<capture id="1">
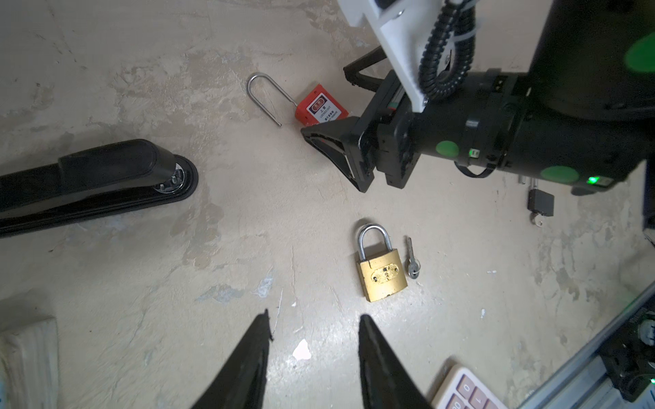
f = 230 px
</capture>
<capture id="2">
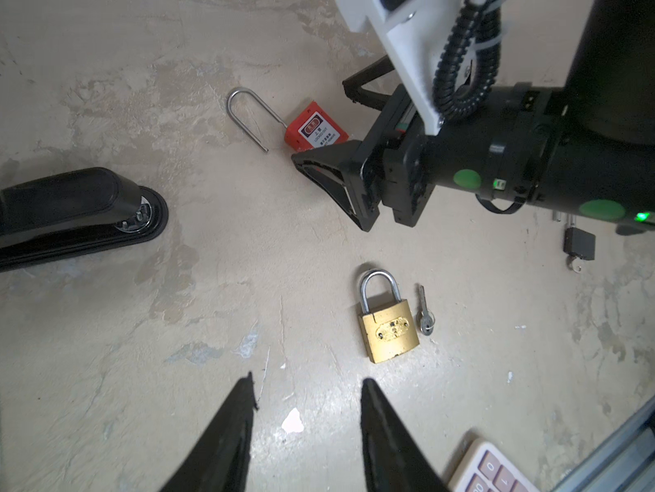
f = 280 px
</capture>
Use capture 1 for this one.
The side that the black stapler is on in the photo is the left.
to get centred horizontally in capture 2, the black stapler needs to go right.
